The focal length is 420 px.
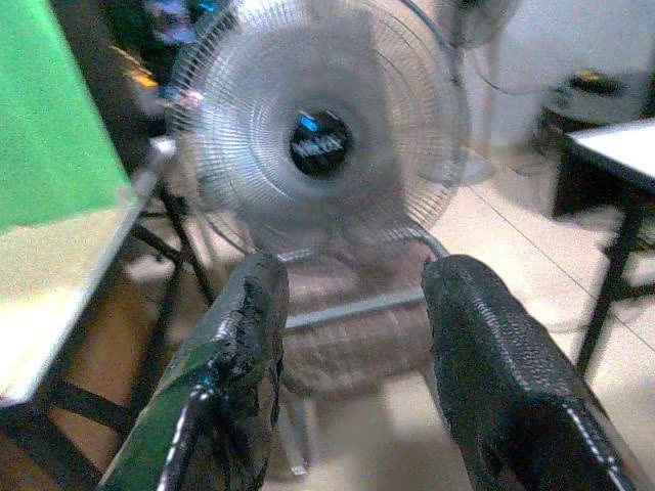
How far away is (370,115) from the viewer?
593mm

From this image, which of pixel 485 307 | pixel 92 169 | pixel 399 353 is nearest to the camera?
pixel 485 307

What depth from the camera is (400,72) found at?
585 mm

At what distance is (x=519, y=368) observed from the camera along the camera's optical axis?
60 mm

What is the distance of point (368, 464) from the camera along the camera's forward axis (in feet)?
2.82

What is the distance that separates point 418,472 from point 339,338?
36.8 cm

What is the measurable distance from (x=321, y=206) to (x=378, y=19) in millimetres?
267

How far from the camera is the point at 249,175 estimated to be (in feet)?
2.00

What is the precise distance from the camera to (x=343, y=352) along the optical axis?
0.69 metres

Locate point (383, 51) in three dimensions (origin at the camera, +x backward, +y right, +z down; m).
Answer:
(-0.575, 0.078, -0.261)

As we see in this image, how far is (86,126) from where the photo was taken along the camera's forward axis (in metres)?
0.52

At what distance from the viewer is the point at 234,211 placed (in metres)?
0.64

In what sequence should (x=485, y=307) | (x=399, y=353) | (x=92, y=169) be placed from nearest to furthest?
(x=485, y=307) → (x=92, y=169) → (x=399, y=353)

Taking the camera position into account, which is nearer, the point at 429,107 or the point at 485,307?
the point at 485,307

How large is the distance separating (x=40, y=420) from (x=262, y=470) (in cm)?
39.6

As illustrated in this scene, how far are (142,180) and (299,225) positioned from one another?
25.8 cm

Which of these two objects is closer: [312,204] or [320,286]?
[312,204]

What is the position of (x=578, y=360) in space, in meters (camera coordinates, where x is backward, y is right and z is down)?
(-0.654, 0.396, 0.188)

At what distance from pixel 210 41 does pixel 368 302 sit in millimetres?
471

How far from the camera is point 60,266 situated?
45.7 cm

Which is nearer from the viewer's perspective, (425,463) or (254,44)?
(254,44)

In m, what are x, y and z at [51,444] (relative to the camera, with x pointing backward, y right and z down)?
(-0.384, -0.252, 0.187)

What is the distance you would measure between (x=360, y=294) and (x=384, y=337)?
0.10m
